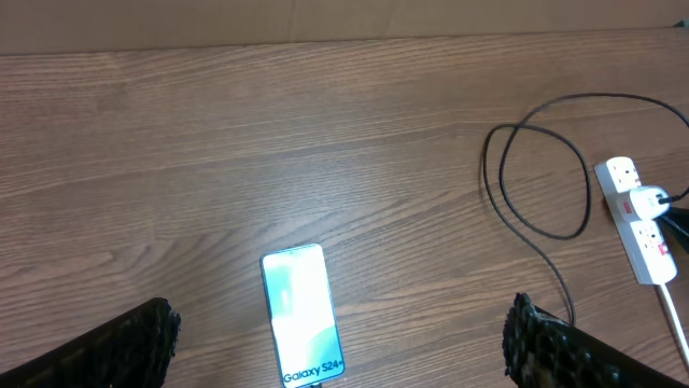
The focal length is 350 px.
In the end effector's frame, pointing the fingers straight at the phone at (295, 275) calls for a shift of 2.4 inches to the left and 8.1 inches down.
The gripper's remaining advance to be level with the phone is 10.7 inches.
